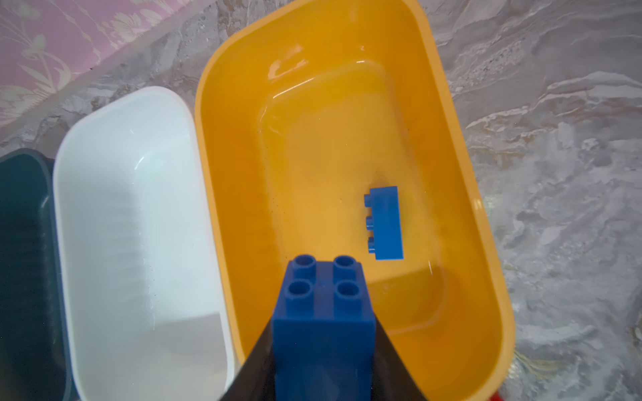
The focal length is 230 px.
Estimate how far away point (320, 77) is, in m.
0.204
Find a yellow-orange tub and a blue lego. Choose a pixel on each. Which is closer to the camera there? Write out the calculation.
Yellow-orange tub: pixel (347, 104), depth ≈ 20.0 cm
Blue lego: pixel (324, 305), depth ≈ 7.2 cm
Compare the depths: 7.2 < 20.0
Closer: blue lego
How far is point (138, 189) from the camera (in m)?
0.260
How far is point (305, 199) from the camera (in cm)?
20.7
